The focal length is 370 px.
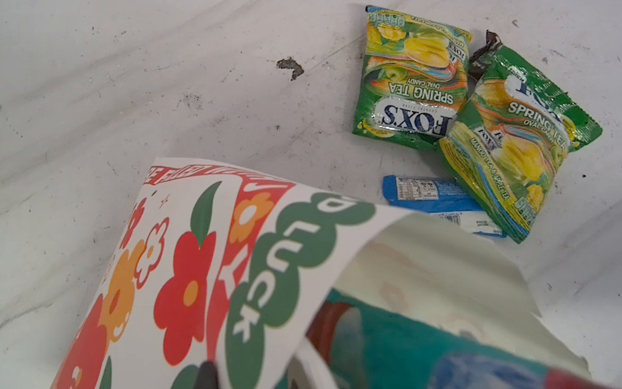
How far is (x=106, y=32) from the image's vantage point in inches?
14.86

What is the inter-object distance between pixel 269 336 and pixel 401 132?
0.39 metres

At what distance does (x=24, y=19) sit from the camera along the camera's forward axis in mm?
351

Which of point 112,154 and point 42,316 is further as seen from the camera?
point 112,154

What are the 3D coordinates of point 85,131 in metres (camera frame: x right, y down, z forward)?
(-0.237, -0.062, 0.350)

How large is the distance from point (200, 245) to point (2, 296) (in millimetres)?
314

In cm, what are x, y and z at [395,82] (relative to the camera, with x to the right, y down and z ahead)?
(8.7, -11.6, 43.5)

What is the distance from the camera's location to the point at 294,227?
3.80 inches

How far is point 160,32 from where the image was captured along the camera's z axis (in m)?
0.40

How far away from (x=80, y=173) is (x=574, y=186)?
54.9 centimetres

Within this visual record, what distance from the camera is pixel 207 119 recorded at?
0.39 m

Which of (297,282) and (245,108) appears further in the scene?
(245,108)

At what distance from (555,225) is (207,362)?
0.49 metres

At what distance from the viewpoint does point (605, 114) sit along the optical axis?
0.54 metres

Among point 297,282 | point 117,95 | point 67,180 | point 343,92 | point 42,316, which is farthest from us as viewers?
point 343,92

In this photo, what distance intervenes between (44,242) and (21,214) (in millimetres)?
37

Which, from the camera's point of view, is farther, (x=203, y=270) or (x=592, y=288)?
(x=592, y=288)

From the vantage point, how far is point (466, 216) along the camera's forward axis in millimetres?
439

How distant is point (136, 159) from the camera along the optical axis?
361 millimetres

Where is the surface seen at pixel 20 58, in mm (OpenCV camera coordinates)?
(-316, -139, 342)

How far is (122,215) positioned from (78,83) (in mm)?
149

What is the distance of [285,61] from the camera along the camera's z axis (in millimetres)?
435

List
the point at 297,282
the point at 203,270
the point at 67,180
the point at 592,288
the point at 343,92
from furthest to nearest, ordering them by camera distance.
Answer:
the point at 592,288, the point at 343,92, the point at 67,180, the point at 203,270, the point at 297,282
